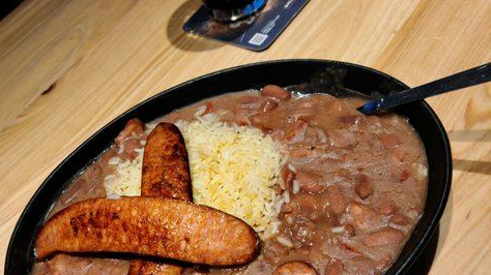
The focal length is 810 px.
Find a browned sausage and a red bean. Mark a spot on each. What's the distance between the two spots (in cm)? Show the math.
Browned sausage: at (149, 232), depth ≈ 43.1 cm
Red bean: at (295, 270), depth ≈ 42.6 cm
Difference in the image plane ≈ 8.0 cm
Depth difference = 43.1 − 42.6 = 0.5 cm
Total distance = √(difference in the image plane² + depth difference²) = √(8.0² + 0.5²) = 8.0 cm
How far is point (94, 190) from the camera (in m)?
0.52
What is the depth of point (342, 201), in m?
0.45
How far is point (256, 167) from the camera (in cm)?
48.0
